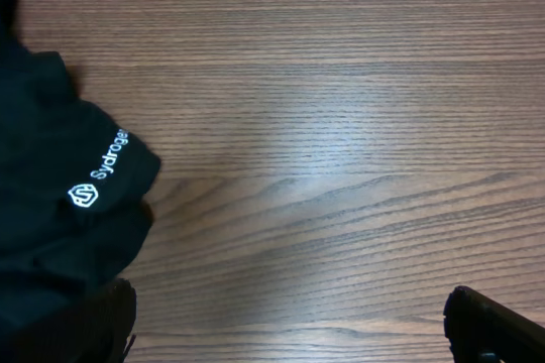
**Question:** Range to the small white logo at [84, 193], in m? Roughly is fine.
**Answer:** 0.21

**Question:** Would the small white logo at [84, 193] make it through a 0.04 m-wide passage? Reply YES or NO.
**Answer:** YES

